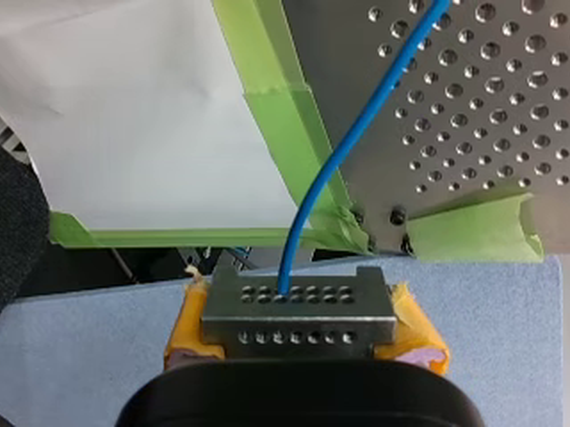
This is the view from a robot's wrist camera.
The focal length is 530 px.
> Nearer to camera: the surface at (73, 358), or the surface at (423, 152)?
The surface at (423, 152).
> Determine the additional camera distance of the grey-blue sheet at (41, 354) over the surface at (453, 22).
About 304 mm.
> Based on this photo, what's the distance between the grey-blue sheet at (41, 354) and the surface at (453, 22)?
About 513 mm.
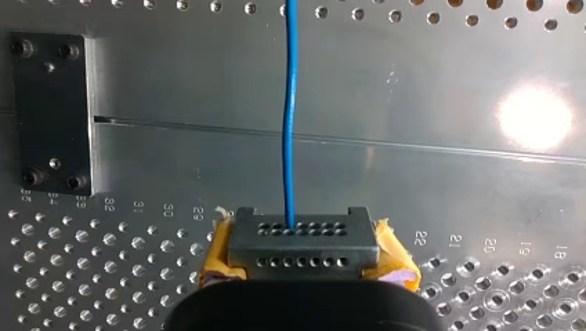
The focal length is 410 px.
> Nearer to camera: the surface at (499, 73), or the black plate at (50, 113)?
The surface at (499, 73).
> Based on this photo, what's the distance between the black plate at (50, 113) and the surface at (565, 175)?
About 308 mm.
